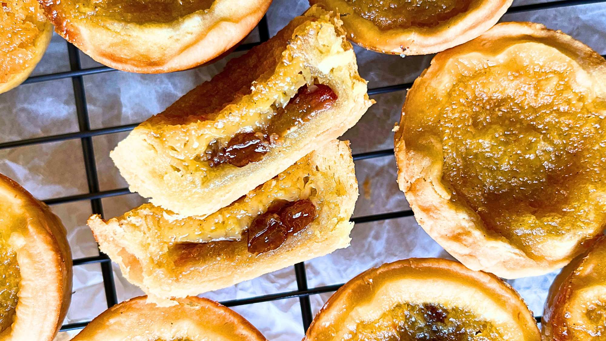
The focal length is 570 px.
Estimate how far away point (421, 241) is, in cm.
20.3
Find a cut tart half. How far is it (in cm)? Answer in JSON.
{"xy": [237, 230], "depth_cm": 16.3}
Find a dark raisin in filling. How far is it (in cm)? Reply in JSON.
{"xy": [279, 225], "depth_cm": 15.8}
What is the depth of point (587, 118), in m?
0.17
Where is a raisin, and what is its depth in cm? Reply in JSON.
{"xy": [266, 233], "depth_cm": 15.8}
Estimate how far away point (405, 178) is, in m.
0.16
